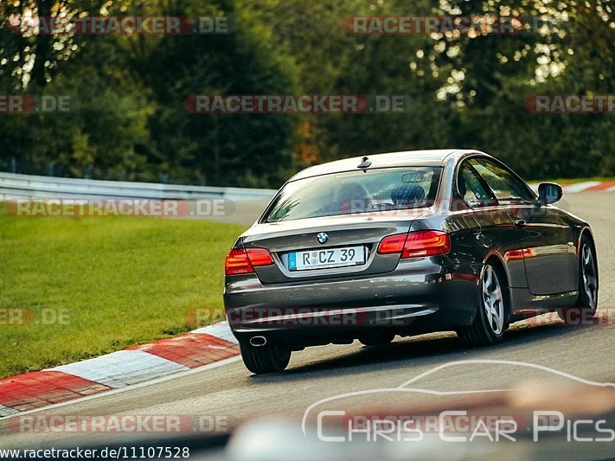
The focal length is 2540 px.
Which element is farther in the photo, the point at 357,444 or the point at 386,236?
the point at 386,236

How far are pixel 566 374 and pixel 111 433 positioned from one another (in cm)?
293

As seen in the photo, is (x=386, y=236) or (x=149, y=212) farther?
(x=149, y=212)

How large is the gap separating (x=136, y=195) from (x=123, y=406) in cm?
4375

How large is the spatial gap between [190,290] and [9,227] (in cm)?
1573

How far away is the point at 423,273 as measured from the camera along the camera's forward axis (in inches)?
711

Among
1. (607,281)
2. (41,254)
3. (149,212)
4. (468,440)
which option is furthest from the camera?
(149,212)

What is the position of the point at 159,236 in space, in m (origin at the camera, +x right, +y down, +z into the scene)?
(-2.58, 0.11, 44.42)

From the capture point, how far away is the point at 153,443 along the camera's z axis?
14238mm

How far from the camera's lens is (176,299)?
3009 centimetres

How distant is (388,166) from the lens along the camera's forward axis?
20.0 metres

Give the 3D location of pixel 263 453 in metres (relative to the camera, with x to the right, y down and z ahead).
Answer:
(-0.23, 1.14, 12.98)

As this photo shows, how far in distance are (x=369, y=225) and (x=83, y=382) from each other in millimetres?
4015

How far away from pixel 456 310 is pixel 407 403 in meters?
3.48

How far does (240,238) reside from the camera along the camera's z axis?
19.4 meters

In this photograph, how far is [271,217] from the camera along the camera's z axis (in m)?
19.9

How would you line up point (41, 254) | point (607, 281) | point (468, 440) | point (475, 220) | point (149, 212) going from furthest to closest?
point (149, 212) → point (41, 254) → point (607, 281) → point (475, 220) → point (468, 440)

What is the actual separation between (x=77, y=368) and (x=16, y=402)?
2.24 meters

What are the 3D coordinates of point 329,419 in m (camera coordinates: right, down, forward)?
(0.13, 1.07, 14.38)

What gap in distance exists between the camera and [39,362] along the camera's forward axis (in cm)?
2300

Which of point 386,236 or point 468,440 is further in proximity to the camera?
point 386,236

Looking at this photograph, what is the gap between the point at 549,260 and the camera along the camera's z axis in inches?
840

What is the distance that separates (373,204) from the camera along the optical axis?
19050 millimetres
